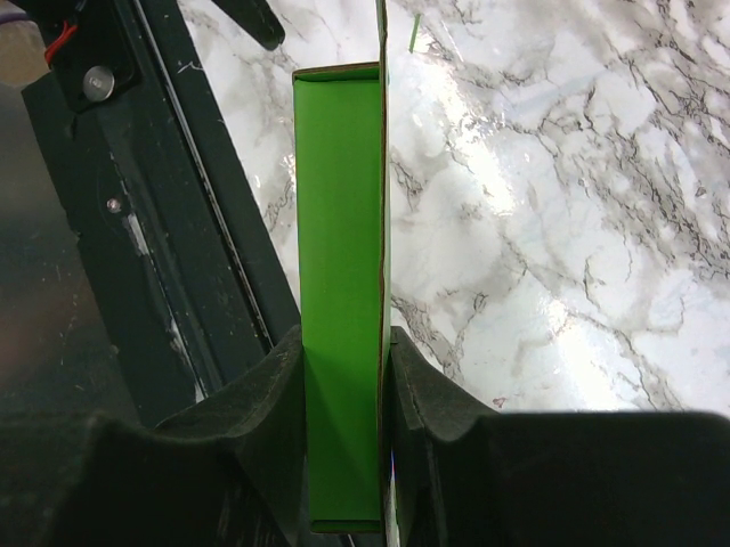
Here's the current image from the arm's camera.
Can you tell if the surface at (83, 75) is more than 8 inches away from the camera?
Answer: yes
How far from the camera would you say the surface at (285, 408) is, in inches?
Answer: 4 inches
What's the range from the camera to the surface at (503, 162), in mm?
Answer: 302 millimetres
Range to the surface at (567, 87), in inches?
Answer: 12 inches
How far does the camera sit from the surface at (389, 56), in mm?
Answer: 320 millimetres
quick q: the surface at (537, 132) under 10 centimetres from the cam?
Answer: no
